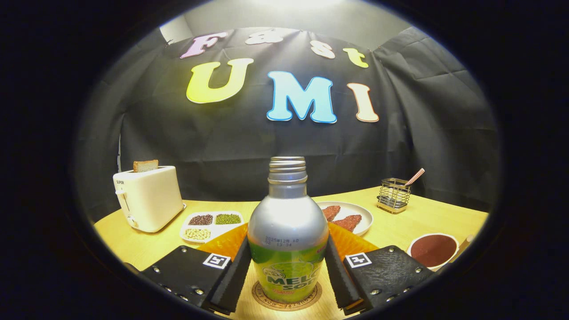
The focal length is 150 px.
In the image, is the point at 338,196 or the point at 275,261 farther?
the point at 338,196

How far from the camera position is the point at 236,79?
0.49 meters

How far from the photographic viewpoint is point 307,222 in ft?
0.29

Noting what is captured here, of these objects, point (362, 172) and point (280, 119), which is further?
point (362, 172)

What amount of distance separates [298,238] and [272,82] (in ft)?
2.14

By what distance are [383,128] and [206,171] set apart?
3.036 ft

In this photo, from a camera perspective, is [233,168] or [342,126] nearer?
[233,168]

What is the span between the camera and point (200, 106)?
45.9 centimetres

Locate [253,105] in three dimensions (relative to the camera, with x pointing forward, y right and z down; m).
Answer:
(0.515, -0.139, -0.270)

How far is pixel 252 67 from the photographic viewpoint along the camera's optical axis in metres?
0.51

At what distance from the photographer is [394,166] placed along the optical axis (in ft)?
2.37

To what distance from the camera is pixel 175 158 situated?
44.9 cm

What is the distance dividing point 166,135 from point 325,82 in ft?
2.55

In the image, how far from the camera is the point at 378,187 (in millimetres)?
589

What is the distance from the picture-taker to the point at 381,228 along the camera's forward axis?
0.26m

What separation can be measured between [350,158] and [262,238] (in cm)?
63.4

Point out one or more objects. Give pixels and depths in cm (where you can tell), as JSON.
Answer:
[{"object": "pale wooden table", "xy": [400, 222], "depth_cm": 25.8}, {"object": "upright bottle", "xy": [287, 235], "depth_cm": 8.2}, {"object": "toaster", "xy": [149, 198]}, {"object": "divided tray", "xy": [211, 226], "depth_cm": 27.2}, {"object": "wire holder", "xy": [394, 194]}, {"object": "cup", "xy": [433, 251]}]

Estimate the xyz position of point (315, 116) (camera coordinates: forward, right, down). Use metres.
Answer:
(0.581, 0.114, -0.238)
